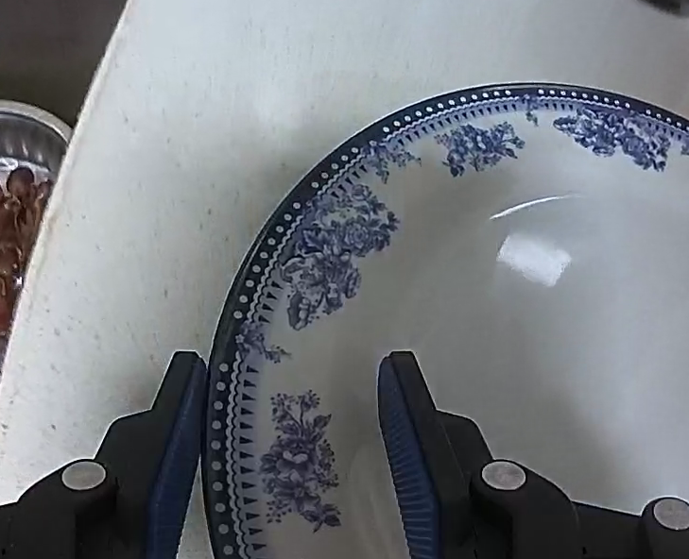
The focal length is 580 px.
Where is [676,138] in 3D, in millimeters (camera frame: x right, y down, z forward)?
(114, -44, 170)

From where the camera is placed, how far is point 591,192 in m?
0.169

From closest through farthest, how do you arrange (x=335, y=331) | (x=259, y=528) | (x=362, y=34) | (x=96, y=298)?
(x=259, y=528) < (x=335, y=331) < (x=96, y=298) < (x=362, y=34)

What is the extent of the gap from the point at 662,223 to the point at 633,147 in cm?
2.6

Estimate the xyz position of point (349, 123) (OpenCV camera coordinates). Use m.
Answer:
(0.002, -0.057, 0.206)

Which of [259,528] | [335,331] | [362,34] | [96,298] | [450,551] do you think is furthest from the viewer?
[362,34]

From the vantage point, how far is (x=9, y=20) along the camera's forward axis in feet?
1.024

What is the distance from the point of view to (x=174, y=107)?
20.1cm

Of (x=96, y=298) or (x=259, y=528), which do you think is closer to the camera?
(x=259, y=528)

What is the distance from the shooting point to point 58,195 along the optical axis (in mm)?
180

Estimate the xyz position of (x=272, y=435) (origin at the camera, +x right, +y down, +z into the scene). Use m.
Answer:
(-0.014, 0.033, 0.118)

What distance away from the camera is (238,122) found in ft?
0.659

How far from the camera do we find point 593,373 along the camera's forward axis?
0.497ft

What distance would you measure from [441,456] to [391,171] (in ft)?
0.292

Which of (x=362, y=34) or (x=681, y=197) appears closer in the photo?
(x=681, y=197)

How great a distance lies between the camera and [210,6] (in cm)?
22.6

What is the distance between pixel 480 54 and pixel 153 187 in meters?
0.147

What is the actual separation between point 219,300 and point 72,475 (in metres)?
0.100

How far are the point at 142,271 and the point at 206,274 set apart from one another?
2.0cm

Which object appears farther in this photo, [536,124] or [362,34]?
[362,34]

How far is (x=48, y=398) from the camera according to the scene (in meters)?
0.152

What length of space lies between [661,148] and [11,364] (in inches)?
8.60

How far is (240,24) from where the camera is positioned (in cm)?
22.4
